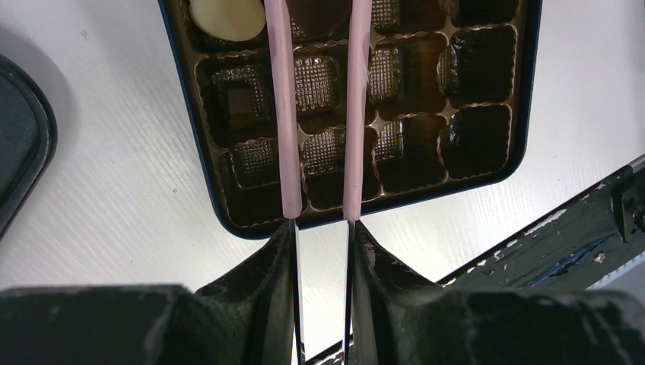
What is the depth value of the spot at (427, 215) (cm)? 26.6 centimetres
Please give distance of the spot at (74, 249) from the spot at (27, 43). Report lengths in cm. 11.9 centimetres
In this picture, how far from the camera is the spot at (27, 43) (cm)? 16.6 centimetres
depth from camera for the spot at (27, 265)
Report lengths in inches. 7.9 inches
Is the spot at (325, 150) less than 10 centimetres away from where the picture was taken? no
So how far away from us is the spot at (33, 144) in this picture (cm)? 17.7 centimetres
